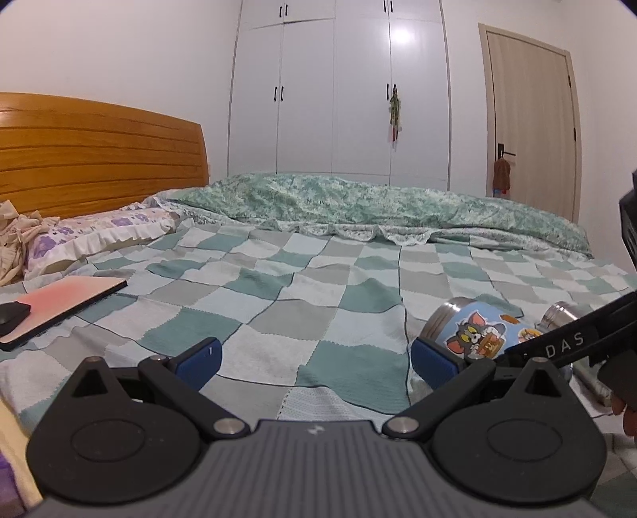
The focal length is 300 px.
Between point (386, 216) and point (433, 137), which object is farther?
point (433, 137)

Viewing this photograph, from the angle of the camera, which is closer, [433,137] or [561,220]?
[561,220]

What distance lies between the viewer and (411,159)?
198.8 cm

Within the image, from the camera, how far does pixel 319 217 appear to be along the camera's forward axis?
1.02 metres

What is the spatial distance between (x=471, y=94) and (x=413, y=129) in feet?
1.87

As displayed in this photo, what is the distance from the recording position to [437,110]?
1.85m

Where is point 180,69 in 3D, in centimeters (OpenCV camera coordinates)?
(-90.8, -127.5, 148.9)

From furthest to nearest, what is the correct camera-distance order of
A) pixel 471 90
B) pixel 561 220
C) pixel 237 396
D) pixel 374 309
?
pixel 471 90 → pixel 561 220 → pixel 374 309 → pixel 237 396

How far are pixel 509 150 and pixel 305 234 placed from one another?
1.90 m

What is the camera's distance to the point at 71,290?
0.40 metres

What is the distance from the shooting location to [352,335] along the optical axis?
1.139ft

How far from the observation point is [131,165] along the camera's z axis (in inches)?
47.19

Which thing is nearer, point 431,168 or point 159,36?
point 159,36

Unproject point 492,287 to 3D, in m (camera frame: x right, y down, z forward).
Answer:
(0.335, 0.045, 0.506)

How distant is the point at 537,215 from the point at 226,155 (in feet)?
7.29

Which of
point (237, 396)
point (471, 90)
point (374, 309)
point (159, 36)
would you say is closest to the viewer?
point (237, 396)

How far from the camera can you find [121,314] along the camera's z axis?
1.166 feet

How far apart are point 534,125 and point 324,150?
67.61 inches

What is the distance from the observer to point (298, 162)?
2178 millimetres

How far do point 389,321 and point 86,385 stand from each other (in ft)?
1.15

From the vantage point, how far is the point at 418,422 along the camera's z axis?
6.1 cm

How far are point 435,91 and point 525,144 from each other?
811 millimetres

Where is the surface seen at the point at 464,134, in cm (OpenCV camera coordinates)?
(106.5, -95.4, 185.0)
